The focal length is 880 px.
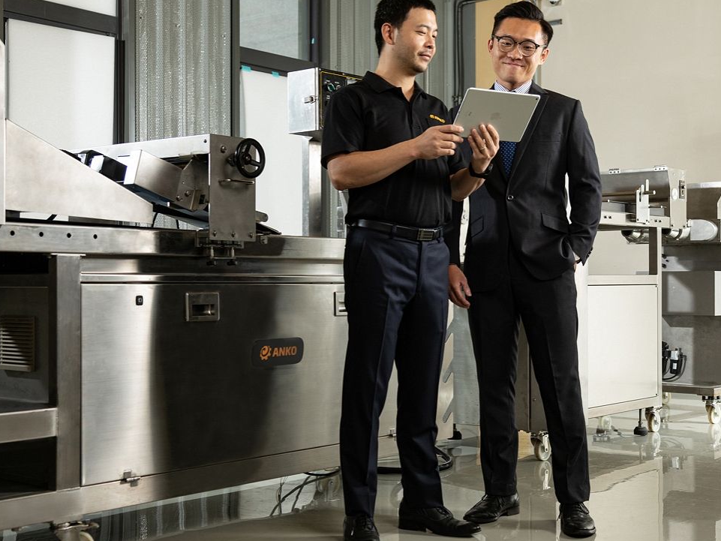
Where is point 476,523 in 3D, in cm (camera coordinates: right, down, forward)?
(33, 73, 257)

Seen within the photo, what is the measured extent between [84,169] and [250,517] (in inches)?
48.1

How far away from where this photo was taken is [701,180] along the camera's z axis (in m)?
6.12

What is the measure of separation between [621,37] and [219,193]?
5.04 m

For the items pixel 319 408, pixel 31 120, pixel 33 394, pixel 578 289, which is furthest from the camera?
pixel 31 120

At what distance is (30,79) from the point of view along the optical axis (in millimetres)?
4641

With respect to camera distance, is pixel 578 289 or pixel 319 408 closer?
pixel 319 408

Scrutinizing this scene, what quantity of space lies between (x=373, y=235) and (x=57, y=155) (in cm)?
81

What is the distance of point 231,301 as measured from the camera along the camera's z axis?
252cm

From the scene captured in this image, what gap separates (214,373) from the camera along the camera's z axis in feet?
8.13

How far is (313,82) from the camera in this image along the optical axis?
3099 mm

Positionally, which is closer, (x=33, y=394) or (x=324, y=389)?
(x=33, y=394)

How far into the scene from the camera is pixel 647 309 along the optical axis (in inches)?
164

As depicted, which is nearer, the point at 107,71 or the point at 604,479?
the point at 604,479

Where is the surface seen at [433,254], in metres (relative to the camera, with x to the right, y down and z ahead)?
(0.20, -0.04, 2.40)

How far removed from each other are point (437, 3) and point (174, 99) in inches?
112

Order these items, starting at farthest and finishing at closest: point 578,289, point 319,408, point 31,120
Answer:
point 31,120
point 578,289
point 319,408

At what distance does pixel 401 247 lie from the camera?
7.63 feet

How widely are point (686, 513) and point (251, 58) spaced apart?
13.4ft

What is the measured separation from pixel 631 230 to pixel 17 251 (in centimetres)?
308

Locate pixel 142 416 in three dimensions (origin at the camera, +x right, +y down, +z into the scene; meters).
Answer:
(-0.57, 0.38, 2.32)

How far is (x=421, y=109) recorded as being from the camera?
8.13ft

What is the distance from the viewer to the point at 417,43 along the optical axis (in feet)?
7.73
